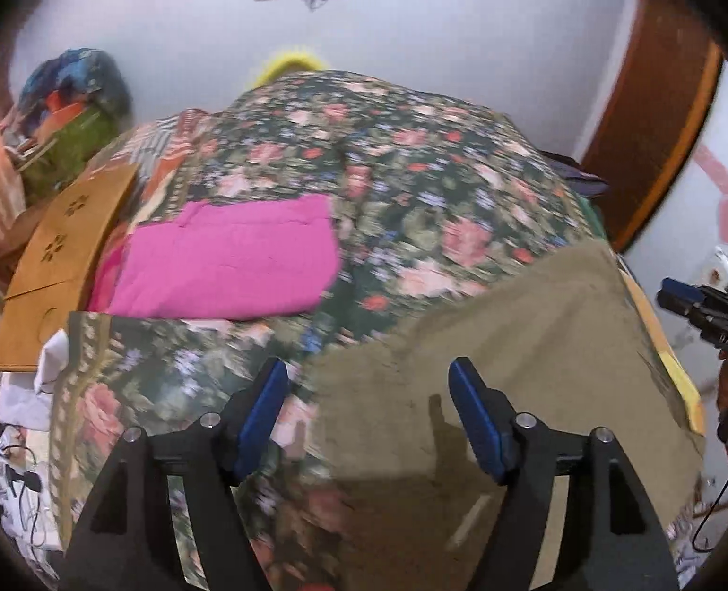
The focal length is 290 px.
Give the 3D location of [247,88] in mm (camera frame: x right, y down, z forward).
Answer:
(-571, -999, 1059)

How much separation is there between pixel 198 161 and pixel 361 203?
35.8cm

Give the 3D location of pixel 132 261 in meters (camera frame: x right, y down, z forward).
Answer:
(-0.279, -0.039, 0.266)

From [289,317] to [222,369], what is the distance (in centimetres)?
7.7

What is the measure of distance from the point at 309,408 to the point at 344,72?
72.7 centimetres

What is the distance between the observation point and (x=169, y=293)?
0.23 m

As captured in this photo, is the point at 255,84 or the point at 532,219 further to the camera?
the point at 255,84

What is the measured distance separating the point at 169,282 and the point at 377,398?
0.23 metres

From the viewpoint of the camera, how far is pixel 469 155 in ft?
1.18

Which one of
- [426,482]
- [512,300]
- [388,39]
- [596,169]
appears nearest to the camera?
[426,482]

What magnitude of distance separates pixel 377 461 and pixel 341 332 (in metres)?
0.11

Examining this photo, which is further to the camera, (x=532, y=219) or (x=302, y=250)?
(x=532, y=219)

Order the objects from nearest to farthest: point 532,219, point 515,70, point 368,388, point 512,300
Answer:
point 368,388
point 512,300
point 532,219
point 515,70

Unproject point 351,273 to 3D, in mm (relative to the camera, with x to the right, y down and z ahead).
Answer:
(-12, -20, 269)

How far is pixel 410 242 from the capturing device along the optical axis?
0.29 m

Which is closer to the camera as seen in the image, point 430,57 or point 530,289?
point 530,289

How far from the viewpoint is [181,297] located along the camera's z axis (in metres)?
0.23

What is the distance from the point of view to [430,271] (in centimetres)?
28.1

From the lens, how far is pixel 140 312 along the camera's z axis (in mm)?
216

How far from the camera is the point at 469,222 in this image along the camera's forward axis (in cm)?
30.7

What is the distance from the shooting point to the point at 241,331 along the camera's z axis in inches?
8.85

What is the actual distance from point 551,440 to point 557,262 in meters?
0.26

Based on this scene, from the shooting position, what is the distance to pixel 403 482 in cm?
12.5
